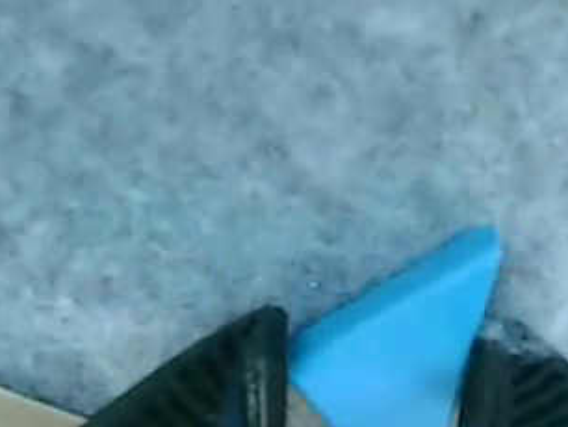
| the blue triangle at (396, 355) z distance from camera | 10.9 cm. |
| depth reading for the spot at pixel (140, 348) | 12.5 cm. |
| Euclidean the spot at pixel (477, 112)–the blue triangle at (396, 355) | 3.3 cm. |
| viewer distance to the spot at pixel (203, 416) | 10.0 cm. |
| point-to-point distance the spot at pixel (249, 199)–the spot at pixel (140, 348) | 3.0 cm. |
| depth at the spot at pixel (362, 422) | 11.3 cm. |
